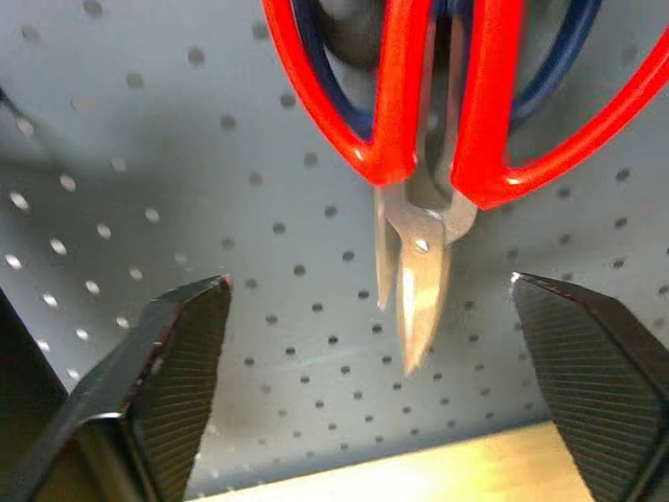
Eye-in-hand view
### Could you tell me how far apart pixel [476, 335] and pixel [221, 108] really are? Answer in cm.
About 19.3 centimeters.

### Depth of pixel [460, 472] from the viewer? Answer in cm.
About 25.8 centimeters.

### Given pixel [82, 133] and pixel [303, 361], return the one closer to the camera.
Pixel [82, 133].

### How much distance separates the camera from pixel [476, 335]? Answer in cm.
About 25.2 centimeters.

